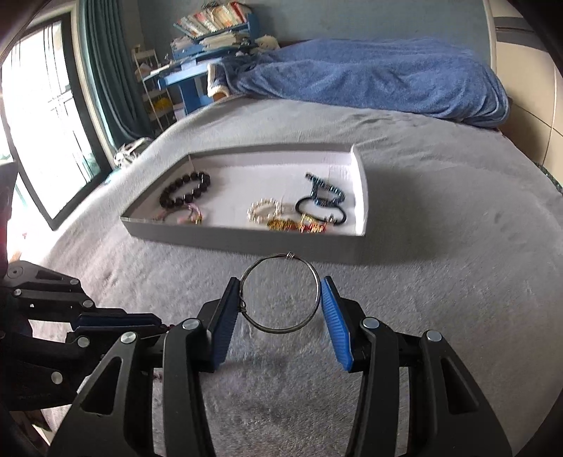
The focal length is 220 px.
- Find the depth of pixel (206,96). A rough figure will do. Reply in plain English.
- Roughly 160 centimeters from the viewpoint.
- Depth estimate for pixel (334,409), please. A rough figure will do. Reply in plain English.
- Approximately 10 centimeters.
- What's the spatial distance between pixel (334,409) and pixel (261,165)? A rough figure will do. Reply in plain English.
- About 34 centimeters apart.
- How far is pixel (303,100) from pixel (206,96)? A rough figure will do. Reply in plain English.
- Best guess: 129 centimeters.
